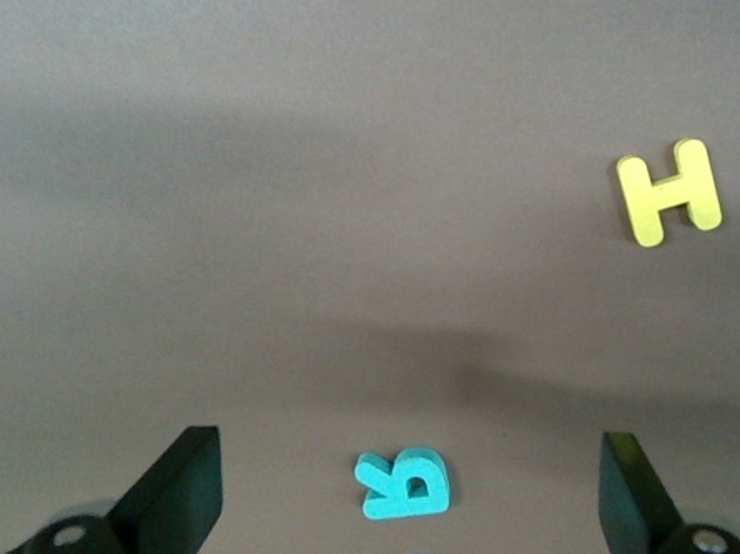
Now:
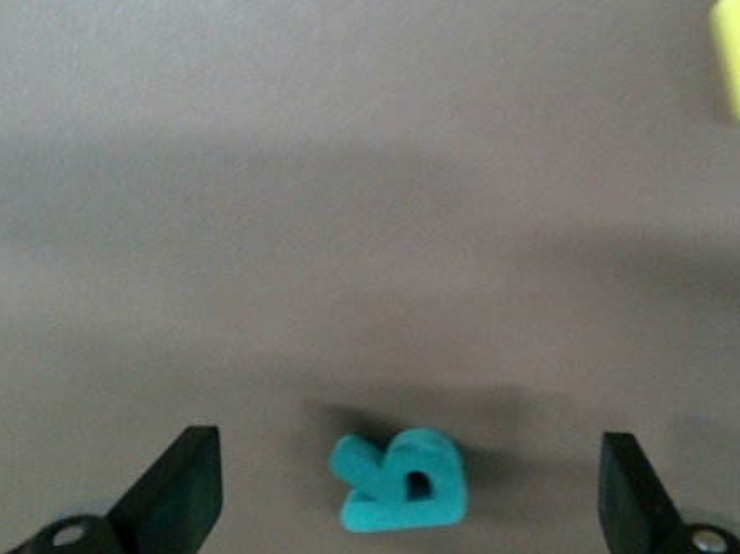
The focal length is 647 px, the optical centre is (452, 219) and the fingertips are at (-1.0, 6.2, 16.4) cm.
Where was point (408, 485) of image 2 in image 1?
[409, 487]
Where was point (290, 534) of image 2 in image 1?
[324, 521]
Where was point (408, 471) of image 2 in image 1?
[409, 477]
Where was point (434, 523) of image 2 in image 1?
[428, 512]
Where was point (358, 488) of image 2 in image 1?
[374, 489]
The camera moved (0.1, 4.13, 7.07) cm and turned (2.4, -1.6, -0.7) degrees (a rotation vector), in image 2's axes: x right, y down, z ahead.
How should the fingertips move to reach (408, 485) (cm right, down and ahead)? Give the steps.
Same point in image 1: (409, 487)
Lens distortion: small
Corrected for the turn = (409, 487) rotated by (-2.4, 1.6, 0.7) degrees = (423, 518)
Parallax in y = 518 − 485 = 33 px
Pixels from centre = 518 − 219 = 299 px
Depth = (focal length × move down − pixels from centre × move ahead) ÷ parallax = (647 × 4.13 − 299 × 7.07) ÷ 33 = (2672.11 − 2113.93) ÷ 33 = 558.18 ÷ 33 = 16.9 cm
Right of the camera = (x − centre x) × depth ÷ focal length = (408 − 452) × 16.9 ÷ 647 = -1.1 cm
Down from the camera = (y − centre y) × depth ÷ focal length = (485 − 219) × 16.9 ÷ 647 = 6.9 cm
Offset = (right, down, depth) − fingertips = (-1.1, 6.9, 16.9) − (-1.0, 6.2, 16.4) = (-0.1, 0.7, 0.5) cm
Between the fingers? maybe
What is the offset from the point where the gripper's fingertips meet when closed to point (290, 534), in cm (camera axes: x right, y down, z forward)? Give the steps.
Same point in image 1: (324, 521)
Lens distortion: small
Corrected for the turn = (324, 521) rotated by (-2.4, 1.6, 0.7) degrees = (336, 551)
Parallax in x = 336 − 290 = 46 px
Pixels from centre = 336 − 452 = -116 px
Depth = (focal length × move right − pixels from centre × move ahead) ÷ parallax = (647 × 0.1 − (-116) × 7.07) ÷ 46 = (64.7 − (-820.12)) ÷ 46 = 884.82 ÷ 46 = 19.2 cm
Right of the camera = (x − centre x) × depth ÷ focal length = (290 − 452) × 19.2 ÷ 647 = -4.8 cm
Down from the camera = (y − centre y) × depth ÷ focal length = (534 − 219) × 19.2 ÷ 647 = 9.3 cm
Offset = (right, down, depth) − fingertips = (-4.8, 9.3, 19.2) − (-1.0, 6.2, 16.4) = (-3.8, 3.1, 2.8) cm
Between the fingers? no
